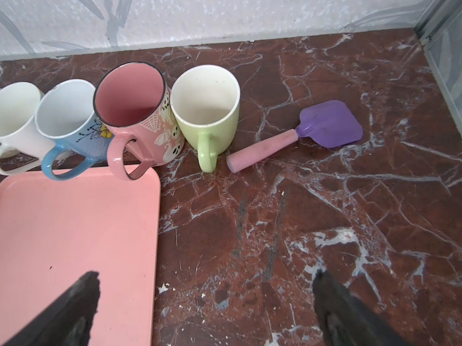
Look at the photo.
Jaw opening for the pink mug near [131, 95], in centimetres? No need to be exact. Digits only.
7

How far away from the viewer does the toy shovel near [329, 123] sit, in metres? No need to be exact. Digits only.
0.31

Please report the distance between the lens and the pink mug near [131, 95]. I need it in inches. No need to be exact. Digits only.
11

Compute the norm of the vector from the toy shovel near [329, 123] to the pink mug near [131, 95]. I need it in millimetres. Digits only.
272

